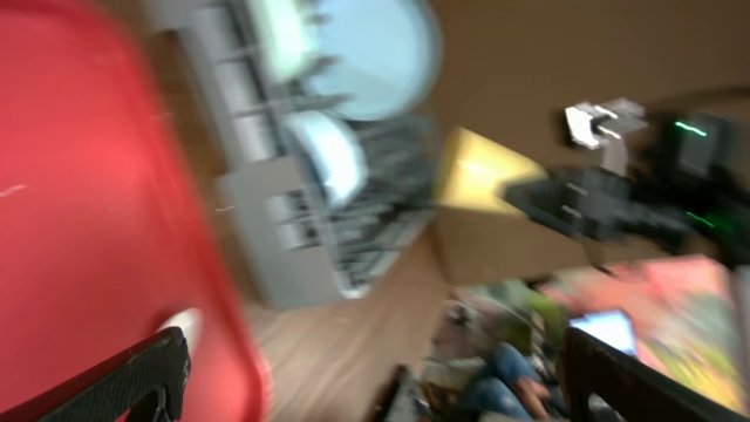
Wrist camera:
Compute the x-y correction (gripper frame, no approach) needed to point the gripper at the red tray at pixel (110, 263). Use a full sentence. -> Aligning the claw with the red tray at pixel (110, 263) in the gripper frame takes 203 millimeters to the left and 90 millimeters down.
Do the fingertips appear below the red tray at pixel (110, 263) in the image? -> Yes.
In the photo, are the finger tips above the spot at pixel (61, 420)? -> Yes.
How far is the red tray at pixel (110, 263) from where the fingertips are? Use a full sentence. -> The Euclidean distance from the gripper fingertips to the red tray at pixel (110, 263) is 281 millimeters.
